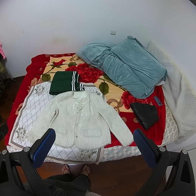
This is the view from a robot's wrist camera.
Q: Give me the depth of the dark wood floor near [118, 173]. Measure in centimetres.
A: 83.2 centimetres.
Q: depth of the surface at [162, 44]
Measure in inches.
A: 48.0 inches.
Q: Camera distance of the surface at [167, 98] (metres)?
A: 0.961 metres.
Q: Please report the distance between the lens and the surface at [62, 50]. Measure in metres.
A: 1.258 metres.
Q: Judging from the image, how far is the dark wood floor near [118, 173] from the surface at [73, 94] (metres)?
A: 1.072 metres.
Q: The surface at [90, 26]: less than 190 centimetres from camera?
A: Yep.
